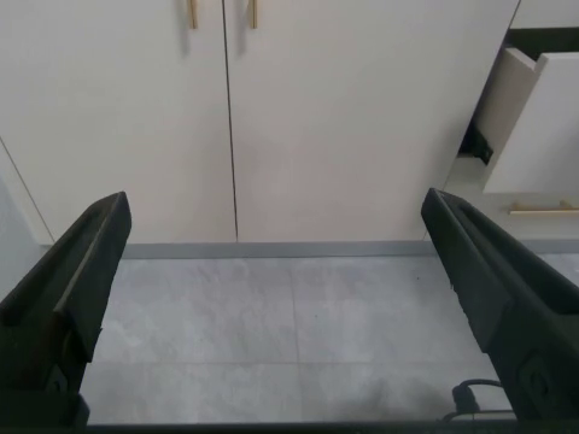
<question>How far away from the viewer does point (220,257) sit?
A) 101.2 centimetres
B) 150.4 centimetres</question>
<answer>A)</answer>
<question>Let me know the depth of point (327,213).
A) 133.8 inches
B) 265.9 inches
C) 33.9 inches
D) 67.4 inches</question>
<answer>C)</answer>
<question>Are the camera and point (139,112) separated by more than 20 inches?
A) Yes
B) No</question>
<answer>A)</answer>
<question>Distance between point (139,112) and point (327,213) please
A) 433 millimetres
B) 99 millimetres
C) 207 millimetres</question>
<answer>A)</answer>
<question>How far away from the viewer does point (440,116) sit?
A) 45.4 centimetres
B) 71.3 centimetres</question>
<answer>B)</answer>
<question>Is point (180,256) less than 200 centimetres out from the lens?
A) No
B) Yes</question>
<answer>B)</answer>
